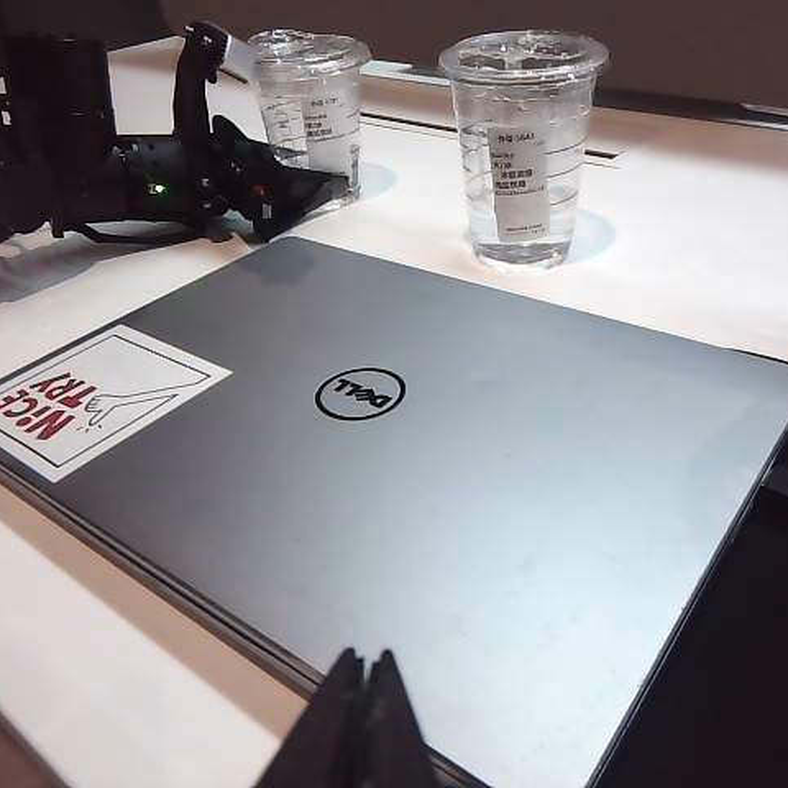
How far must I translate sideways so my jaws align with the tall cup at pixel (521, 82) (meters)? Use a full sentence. The left-right offset of the tall cup at pixel (521, 82) with respect to the end effector is 0.044 meters right.
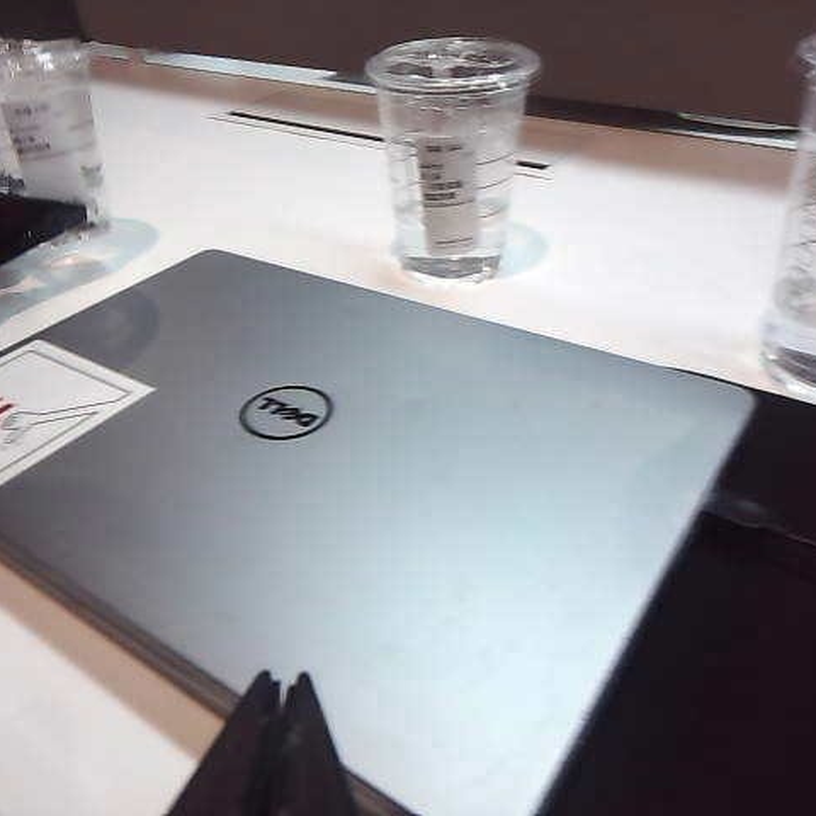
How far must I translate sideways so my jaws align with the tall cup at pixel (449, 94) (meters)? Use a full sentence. The left-right offset of the tall cup at pixel (449, 94) with respect to the end effector is 0.047 meters right.
